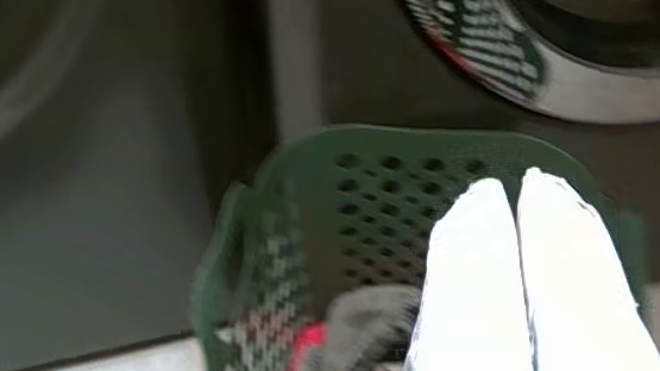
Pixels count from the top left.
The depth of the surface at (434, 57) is 26.0 in.
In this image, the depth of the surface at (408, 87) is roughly 26.9 in.
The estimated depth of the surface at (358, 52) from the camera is 26.0 in.
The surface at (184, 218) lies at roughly 30.9 in from the camera.
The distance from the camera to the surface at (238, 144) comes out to 29.8 in.
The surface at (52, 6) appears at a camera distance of 25.0 in.
